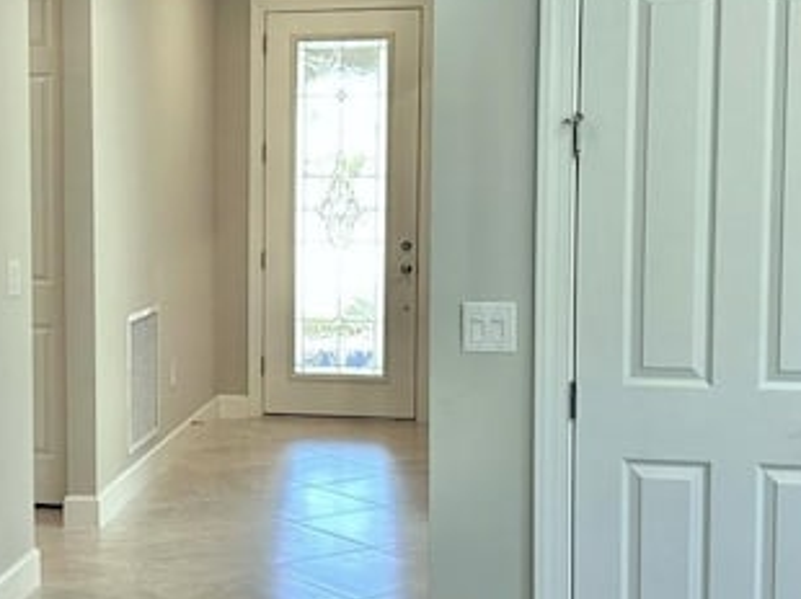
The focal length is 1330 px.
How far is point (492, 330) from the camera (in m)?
2.992
